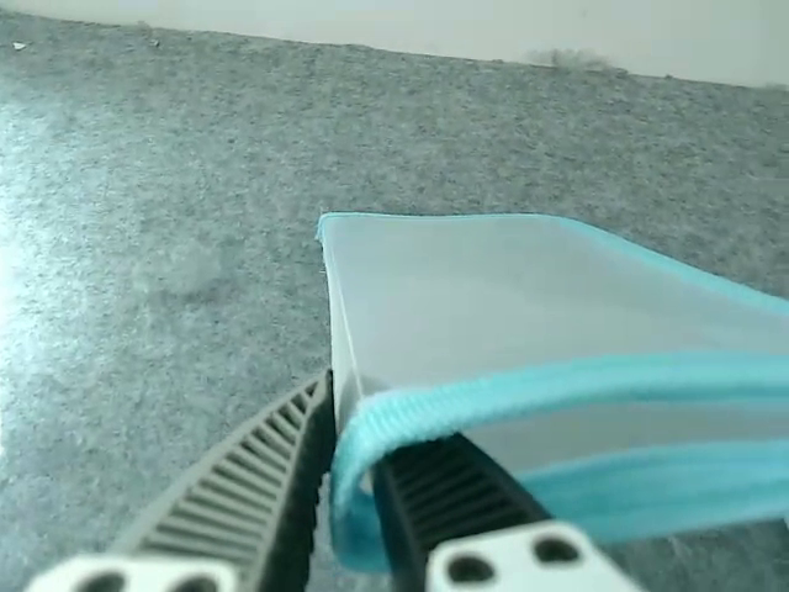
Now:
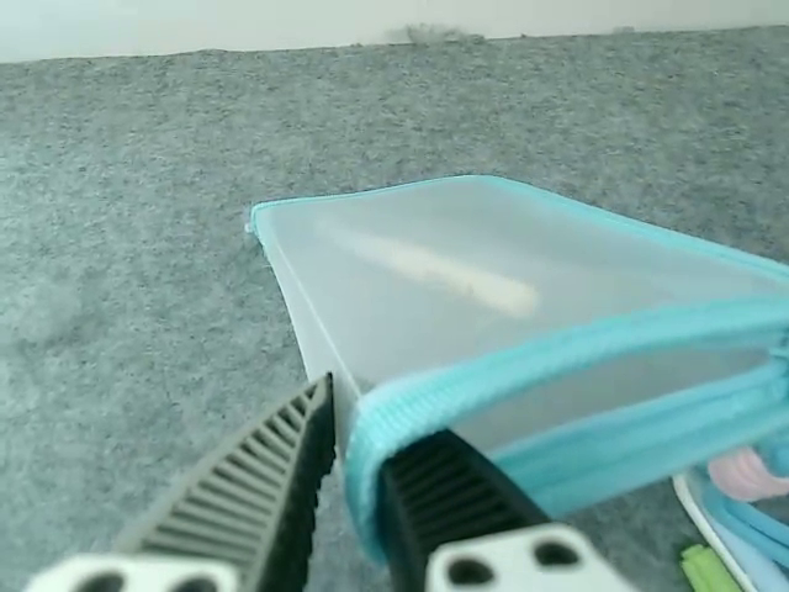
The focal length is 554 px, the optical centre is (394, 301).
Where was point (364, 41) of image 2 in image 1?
[506, 58]
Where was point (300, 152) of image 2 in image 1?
[432, 158]
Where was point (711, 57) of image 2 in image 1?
out of view
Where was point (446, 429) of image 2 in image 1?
moved
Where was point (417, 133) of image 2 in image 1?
[549, 159]
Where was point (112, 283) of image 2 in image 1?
[248, 253]
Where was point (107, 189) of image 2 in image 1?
[252, 164]
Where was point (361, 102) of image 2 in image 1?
[497, 119]
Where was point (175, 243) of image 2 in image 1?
[308, 226]
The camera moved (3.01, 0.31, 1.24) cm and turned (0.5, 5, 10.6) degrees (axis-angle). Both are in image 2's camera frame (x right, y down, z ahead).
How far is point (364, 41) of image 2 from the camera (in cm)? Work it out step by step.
In image 1: (506, 58)
Lens distortion: small
With the camera's turn undone = (506, 58) rotated by (-0.5, -5, -10.6) degrees = (411, 54)
Parallax in x = 411 − 364 = 47 px
Pixels from centre = 411 − 394 = 17 px
Depth = (focal length × move right − pixels from centre × move ahead) ÷ parallax = (554 × 3.01 − 17 × 1.24) ÷ 47 = (1667.54 − 21.08) ÷ 47 = 1646.46 ÷ 47 = 35.0 cm
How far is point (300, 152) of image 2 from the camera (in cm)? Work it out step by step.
In image 1: (432, 158)
Lens distortion: small
With the camera's turn undone = (432, 158) rotated by (-0.5, -5, -10.6) degrees = (357, 163)
Parallax in x = 357 − 300 = 57 px
Pixels from centre = 357 − 394 = -37 px
Depth = (focal length × move right − pixels from centre × move ahead) ÷ parallax = (554 × 3.01 − (-37) × 1.24) ÷ 57 = (1667.54 − (-45.88)) ÷ 57 = 1713.42 ÷ 57 = 30.1 cm
